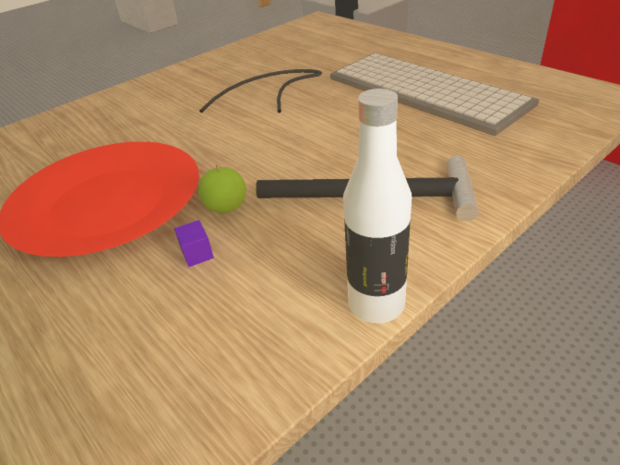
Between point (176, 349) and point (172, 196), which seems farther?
point (172, 196)

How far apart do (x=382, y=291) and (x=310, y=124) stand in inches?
17.45

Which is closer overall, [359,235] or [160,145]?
[359,235]

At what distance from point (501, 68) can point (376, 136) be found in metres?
0.690

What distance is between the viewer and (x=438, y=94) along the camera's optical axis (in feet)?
2.783

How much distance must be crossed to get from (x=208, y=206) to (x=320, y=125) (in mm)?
280

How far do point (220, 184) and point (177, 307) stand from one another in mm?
170

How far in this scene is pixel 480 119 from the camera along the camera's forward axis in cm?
77.5

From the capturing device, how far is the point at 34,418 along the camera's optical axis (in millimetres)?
453

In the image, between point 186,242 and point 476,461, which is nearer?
point 186,242

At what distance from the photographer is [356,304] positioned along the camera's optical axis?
500 mm

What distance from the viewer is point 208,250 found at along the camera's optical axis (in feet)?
1.931

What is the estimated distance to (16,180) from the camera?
777 mm

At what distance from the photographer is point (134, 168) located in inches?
30.11

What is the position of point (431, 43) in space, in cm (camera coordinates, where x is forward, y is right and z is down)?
(107.5, 26.4, -41.0)

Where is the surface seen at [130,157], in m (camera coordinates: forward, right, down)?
(0.778, -0.280, -0.118)

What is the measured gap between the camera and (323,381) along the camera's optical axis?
45.7cm

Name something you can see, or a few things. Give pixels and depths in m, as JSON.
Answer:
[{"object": "plate", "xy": [98, 198], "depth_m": 0.711}, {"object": "keyboard", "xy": [438, 92], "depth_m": 0.860}, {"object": "block", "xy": [194, 243], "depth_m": 0.574}]
